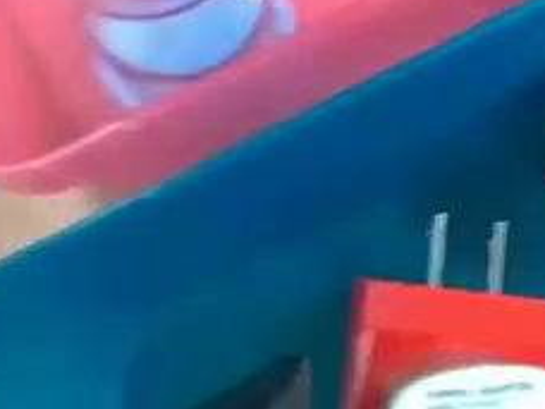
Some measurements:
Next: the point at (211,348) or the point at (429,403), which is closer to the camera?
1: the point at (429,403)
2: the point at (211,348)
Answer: 1: the point at (429,403)
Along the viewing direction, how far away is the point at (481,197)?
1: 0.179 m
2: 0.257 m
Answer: 1: 0.179 m
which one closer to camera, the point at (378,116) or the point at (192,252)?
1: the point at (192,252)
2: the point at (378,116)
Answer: 2: the point at (378,116)
